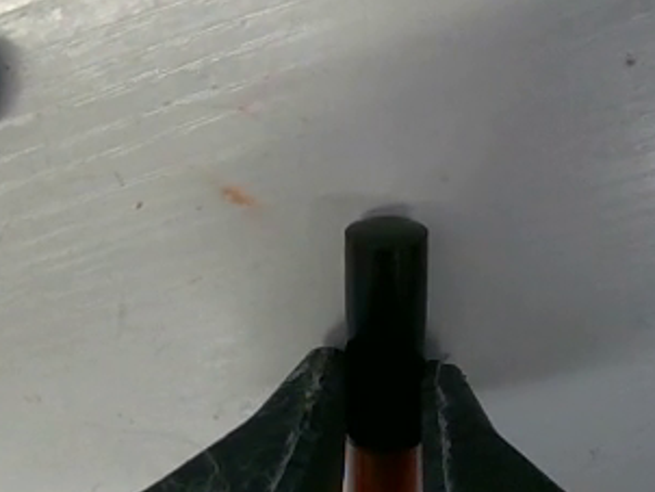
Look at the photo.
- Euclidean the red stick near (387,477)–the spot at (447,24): 78 millimeters
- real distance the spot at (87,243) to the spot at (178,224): 16 millimeters
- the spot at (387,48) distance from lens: 132 millimeters
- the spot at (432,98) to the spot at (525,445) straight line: 69 millimeters
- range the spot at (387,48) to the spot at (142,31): 37 millimeters
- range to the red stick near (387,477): 150 millimeters
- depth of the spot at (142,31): 133 millimeters
